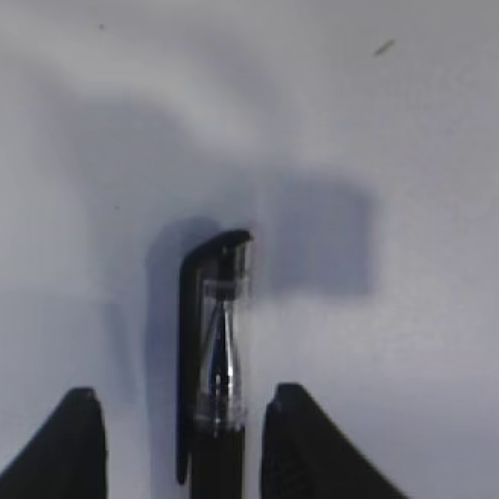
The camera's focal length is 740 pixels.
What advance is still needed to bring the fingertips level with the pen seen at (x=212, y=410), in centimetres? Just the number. 1.8
